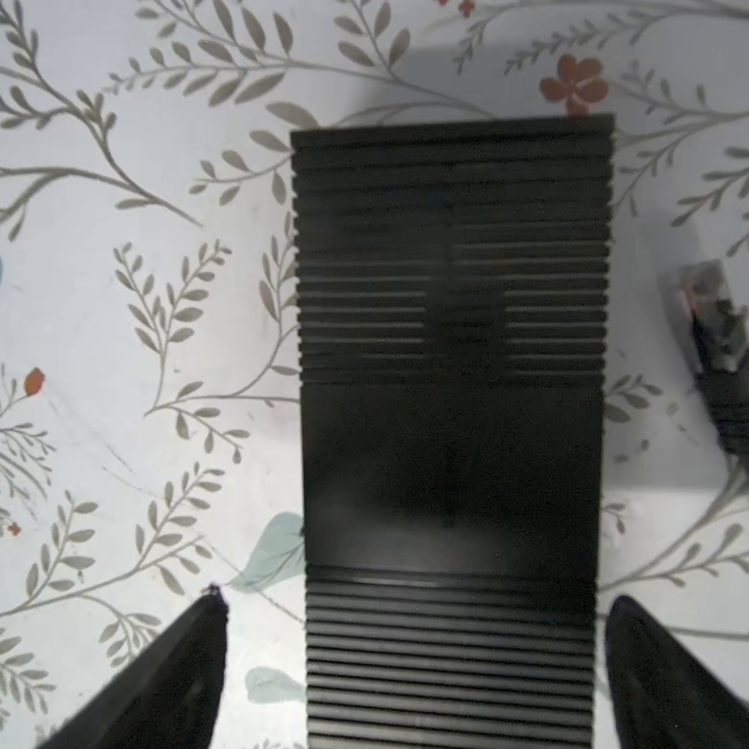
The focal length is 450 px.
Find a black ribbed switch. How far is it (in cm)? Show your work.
Location: (450, 388)
Edges: (302, 453), (601, 445)
Size in the image = sqrt((601 - 302)^2 + (453 - 445)^2) = 299 px
Real size: about 6.6 cm
Distance from the camera = focal length * real size / size in the image = 450 * 6.6 / 299 = 9.9 cm
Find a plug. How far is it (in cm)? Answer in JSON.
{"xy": [709, 304], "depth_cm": 9.9}
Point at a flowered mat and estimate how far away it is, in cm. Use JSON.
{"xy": [5, 249], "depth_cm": 13.3}
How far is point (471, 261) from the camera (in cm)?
9.5
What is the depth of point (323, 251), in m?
0.10
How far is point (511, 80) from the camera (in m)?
0.11
